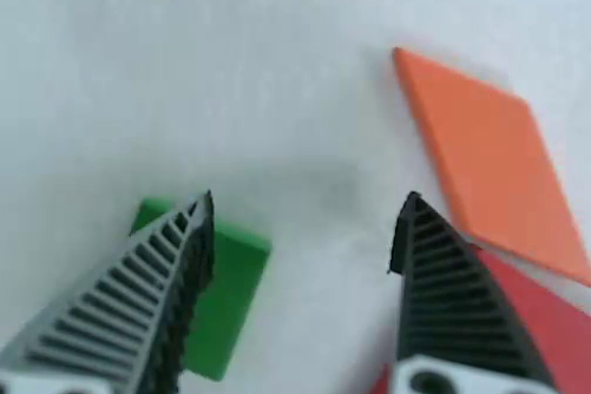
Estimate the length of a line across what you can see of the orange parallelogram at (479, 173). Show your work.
True span ≈ 2.6 cm
Opposite edges: (442, 188), (545, 148)
Span in pixels = √((545 − 442)² + (188 − 148)²) = 110 px
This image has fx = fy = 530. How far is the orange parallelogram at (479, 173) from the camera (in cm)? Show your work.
Depth = focal length × true span ÷ span in pixels = 530 × 2.6 ÷ 110 = 12.5 cm
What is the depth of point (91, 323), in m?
0.086
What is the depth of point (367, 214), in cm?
14.0
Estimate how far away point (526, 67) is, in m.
0.139
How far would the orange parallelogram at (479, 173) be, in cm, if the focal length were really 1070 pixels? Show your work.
Depth = focal length × true span ÷ span in pixels = 1070 × 2.6 ÷ 110 = 25.3 cm
